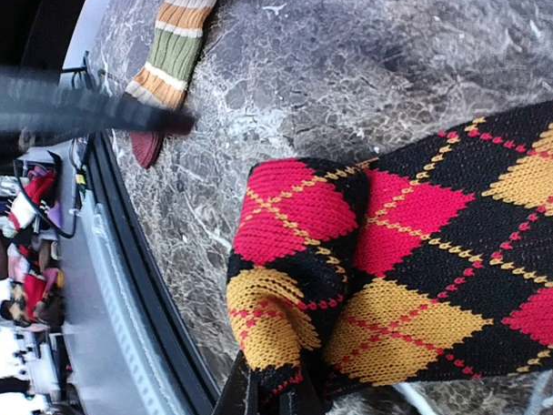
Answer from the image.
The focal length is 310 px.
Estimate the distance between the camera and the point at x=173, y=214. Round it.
8 inches
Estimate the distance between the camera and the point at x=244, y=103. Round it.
6 inches
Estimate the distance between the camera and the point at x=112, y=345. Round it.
11 inches
